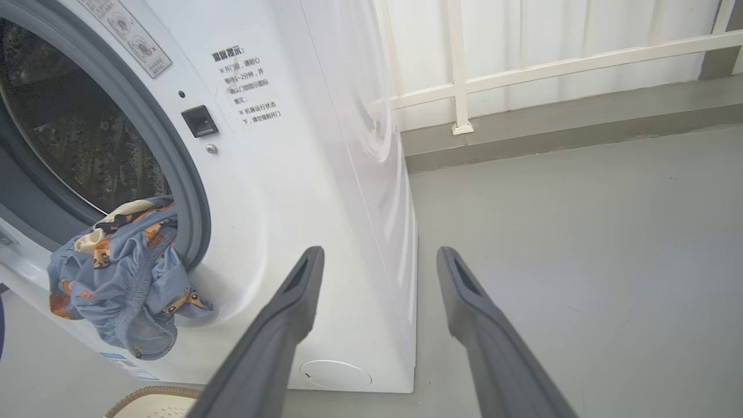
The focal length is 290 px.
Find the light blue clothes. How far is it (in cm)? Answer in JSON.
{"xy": [122, 278], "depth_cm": 27.8}
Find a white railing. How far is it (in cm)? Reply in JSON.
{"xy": [554, 68], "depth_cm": 82.3}
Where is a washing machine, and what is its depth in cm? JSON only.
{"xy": [325, 145], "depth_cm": 20.3}
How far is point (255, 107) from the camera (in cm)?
18.4
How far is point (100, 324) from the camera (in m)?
0.273
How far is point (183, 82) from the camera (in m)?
0.198
